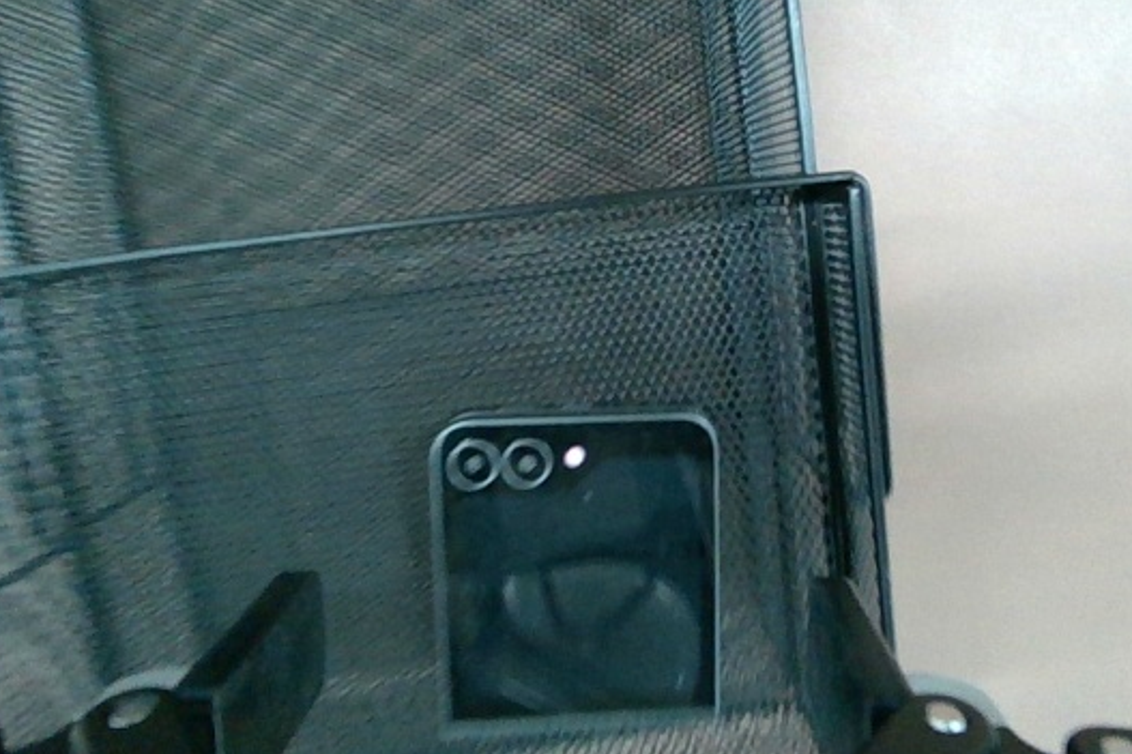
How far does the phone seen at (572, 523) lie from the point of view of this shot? Roughly 211 mm.
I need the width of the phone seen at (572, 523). Roughly 72 mm.
